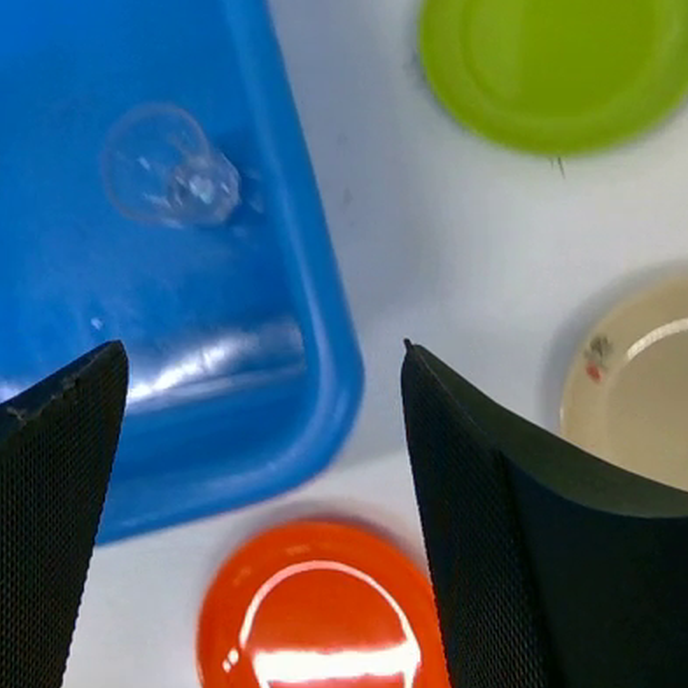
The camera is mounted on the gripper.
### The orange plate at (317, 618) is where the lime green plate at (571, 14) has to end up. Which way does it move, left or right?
left

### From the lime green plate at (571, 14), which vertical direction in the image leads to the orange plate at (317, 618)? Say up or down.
down

